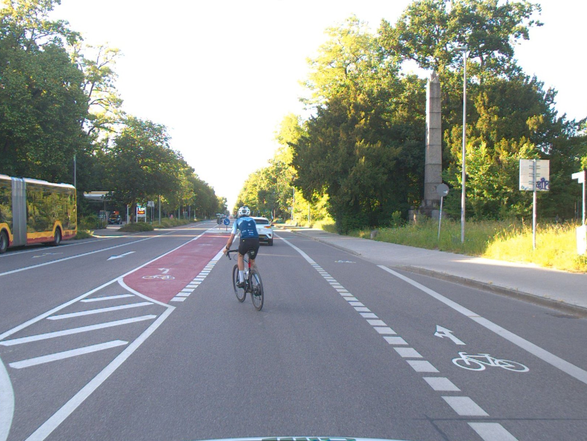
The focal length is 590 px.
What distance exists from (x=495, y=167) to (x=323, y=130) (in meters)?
13.8

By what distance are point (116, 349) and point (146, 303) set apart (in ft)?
11.9

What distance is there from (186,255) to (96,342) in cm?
1487

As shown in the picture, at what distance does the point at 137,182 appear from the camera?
188 feet

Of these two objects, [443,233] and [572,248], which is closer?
[572,248]

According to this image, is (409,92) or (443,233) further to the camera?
(409,92)

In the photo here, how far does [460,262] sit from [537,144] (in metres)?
27.2

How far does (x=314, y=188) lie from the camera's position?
46.4m

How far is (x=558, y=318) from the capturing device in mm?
10121

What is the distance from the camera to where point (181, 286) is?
12.9 meters

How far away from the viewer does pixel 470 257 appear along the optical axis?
894 inches

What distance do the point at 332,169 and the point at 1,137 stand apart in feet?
75.6

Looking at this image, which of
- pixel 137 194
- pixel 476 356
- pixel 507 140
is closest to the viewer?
pixel 476 356

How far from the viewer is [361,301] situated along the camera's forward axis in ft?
37.7

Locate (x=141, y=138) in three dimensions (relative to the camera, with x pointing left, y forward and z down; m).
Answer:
(15.62, 60.39, -8.00)

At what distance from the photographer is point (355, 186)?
43.8 meters

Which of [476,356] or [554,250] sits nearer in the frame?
[476,356]

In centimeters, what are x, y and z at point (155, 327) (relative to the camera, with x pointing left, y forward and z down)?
(191, 818, 141)

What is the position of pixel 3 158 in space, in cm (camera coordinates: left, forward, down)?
(1867, 3760, -377)

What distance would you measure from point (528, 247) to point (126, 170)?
45386mm

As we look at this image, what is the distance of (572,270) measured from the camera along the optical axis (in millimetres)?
17162

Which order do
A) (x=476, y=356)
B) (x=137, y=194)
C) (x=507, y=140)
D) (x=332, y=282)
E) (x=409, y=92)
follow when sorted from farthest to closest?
1. (x=137, y=194)
2. (x=409, y=92)
3. (x=507, y=140)
4. (x=332, y=282)
5. (x=476, y=356)

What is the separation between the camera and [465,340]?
7.96 meters
